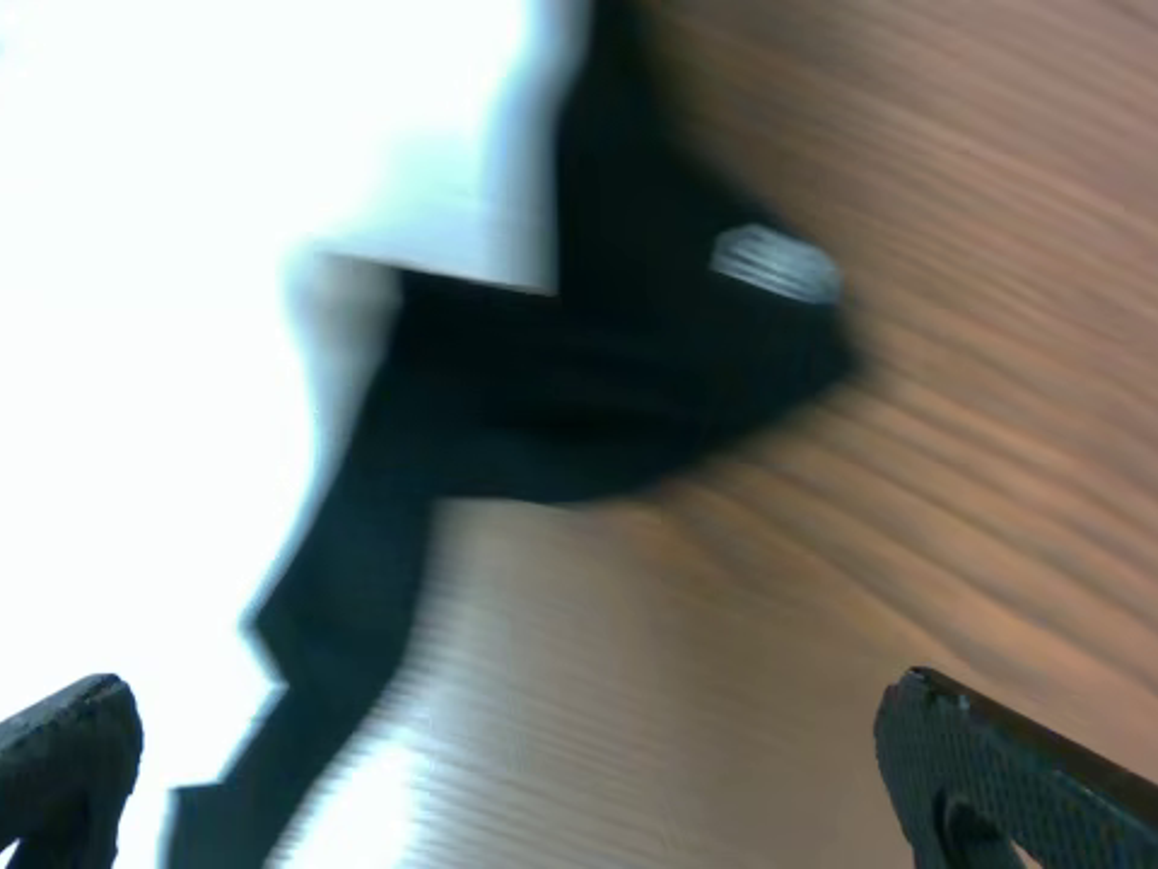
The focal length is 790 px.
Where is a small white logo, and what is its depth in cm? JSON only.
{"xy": [761, 257], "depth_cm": 20.3}
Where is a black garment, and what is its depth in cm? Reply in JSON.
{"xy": [546, 397], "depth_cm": 19.4}
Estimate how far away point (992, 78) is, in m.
0.22
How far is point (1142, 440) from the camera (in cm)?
22.4
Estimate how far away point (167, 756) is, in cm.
19.5
